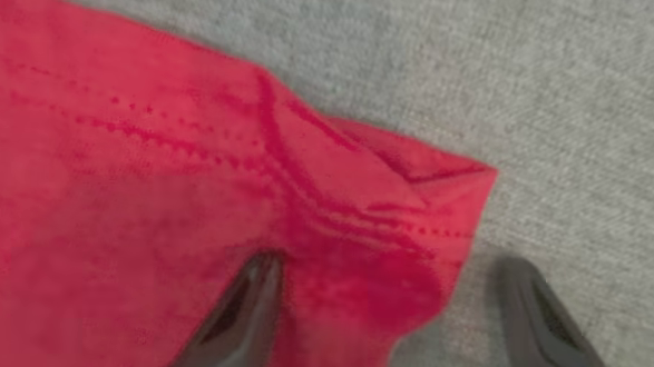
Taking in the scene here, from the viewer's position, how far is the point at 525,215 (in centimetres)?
8.9

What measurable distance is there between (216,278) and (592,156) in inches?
2.55

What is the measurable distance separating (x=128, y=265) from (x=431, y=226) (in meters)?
0.048

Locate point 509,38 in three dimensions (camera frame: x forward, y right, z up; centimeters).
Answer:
(9.1, 3.0, 2.4)

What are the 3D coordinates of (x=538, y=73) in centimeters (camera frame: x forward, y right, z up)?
(9.0, 3.5, 1.8)

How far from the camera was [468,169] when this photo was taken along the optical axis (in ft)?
0.291

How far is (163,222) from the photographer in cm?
8.8

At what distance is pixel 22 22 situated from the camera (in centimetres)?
9.2

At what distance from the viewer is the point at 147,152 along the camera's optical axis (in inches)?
3.47

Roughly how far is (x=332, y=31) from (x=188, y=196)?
0.035m

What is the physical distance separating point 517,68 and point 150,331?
2.88 inches

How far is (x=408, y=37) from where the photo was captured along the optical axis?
0.090 m

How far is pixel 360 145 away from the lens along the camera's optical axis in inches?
3.50

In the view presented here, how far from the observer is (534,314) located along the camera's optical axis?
3.15 inches

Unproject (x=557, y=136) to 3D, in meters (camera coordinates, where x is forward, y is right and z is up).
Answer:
(0.090, 0.038, 0.008)

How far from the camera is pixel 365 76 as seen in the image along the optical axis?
89 mm

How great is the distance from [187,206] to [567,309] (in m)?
0.065

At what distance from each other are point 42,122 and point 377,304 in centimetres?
6.0
